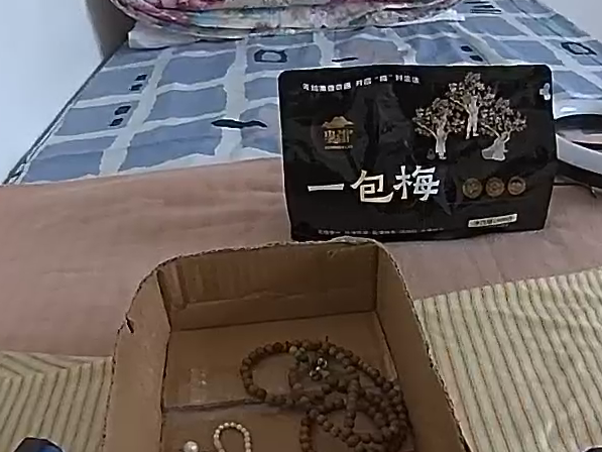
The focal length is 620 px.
> the black snack bag at <388, 149>, width
Answer in millimetres. Leave out the unit.
147
> Find the distance between the black snack bag at <388, 149> and the camera. Answer in millimetres. Leave out the unit.
510
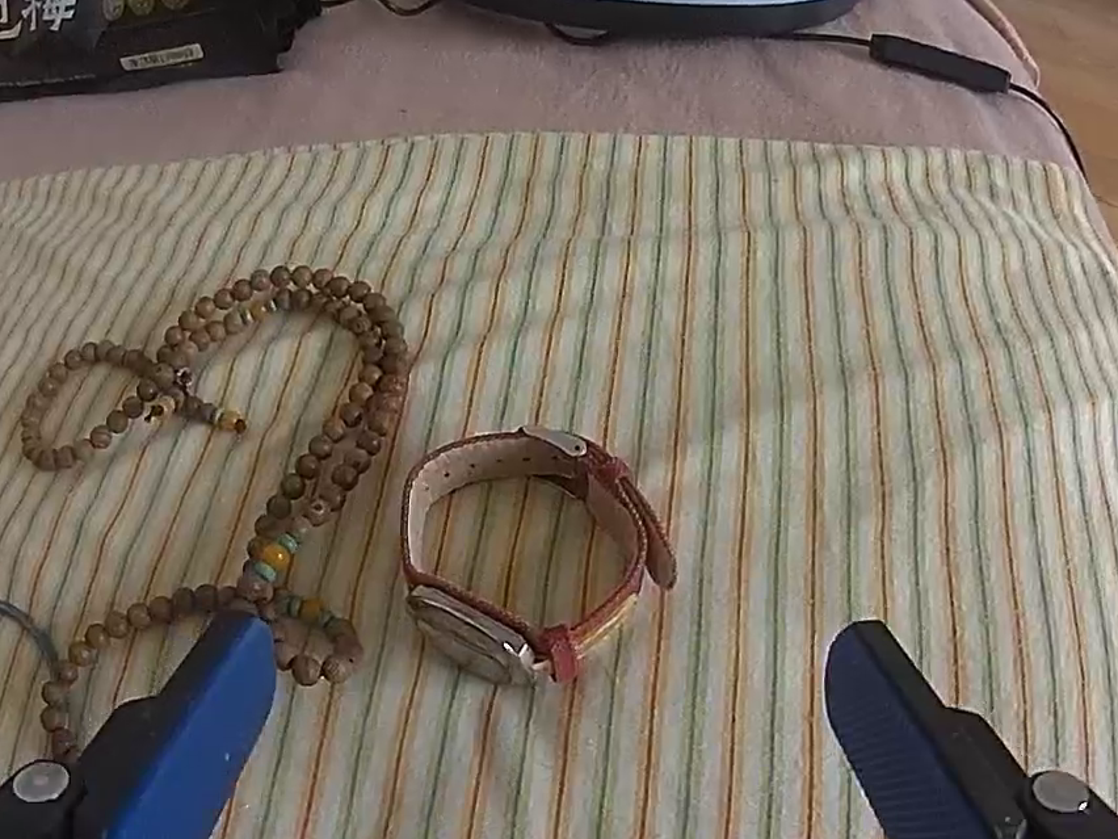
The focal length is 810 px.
> the red-strapped watch at <512, 649>, width
Answer in millimetres. Leave out the unit.
59
> Find the distance between the red-strapped watch at <512, 649> and the camera. Answer in millimetres. Leave out the unit.
158
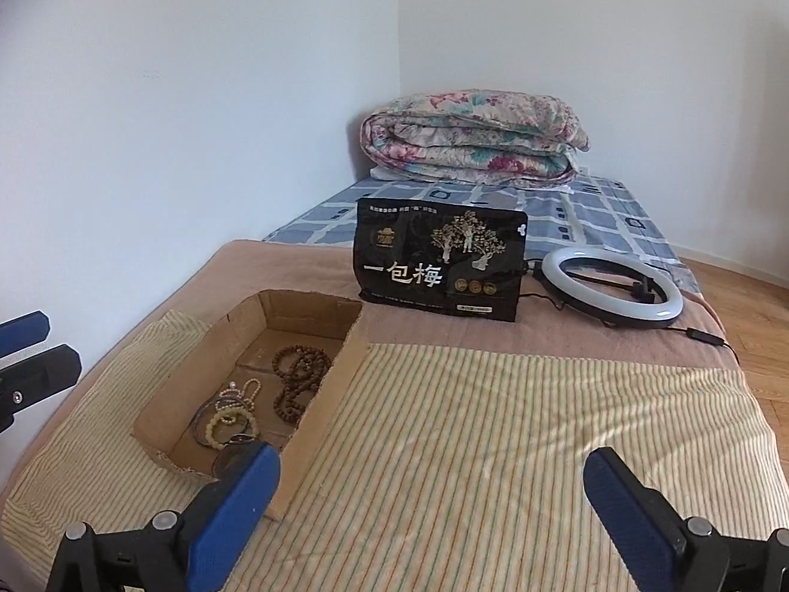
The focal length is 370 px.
> the black printed snack bag at <437, 257>, width
Answer in millimetres. Leave out the unit.
150
> Find the distance between the box at <238, 349> and the camera. Answer in millimetres. Leave out the unit.
428
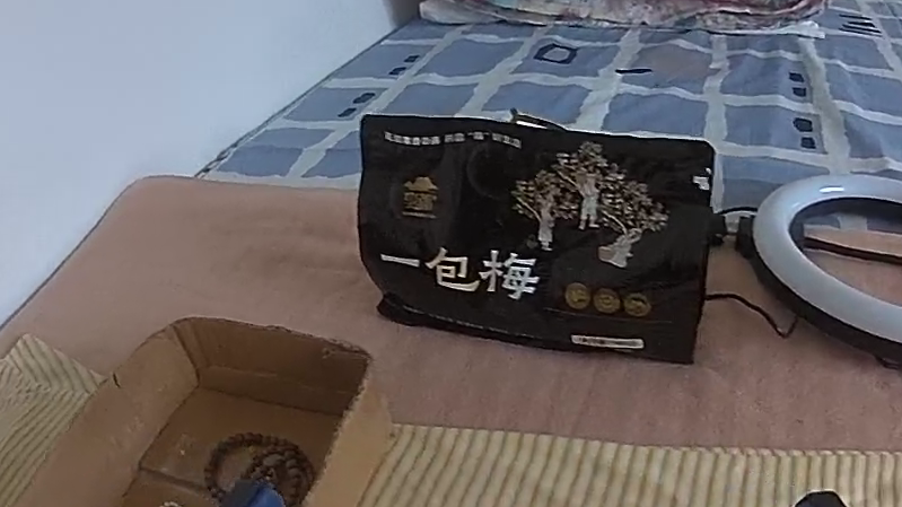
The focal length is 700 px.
> Find the distance between the black printed snack bag at <514, 232> and the camera. Answer in millimetres. Leave out the unit.
450
